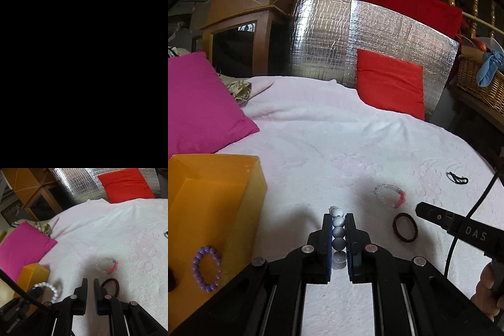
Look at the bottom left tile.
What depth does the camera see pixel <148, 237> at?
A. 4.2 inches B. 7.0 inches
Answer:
B. 7.0 inches
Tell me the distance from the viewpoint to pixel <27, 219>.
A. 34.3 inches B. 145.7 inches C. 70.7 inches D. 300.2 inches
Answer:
A. 34.3 inches
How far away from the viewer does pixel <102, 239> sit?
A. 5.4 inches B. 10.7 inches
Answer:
B. 10.7 inches
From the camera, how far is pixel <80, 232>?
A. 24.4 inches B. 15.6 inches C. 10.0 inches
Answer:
B. 15.6 inches
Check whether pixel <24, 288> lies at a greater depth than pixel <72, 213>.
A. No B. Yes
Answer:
A. No
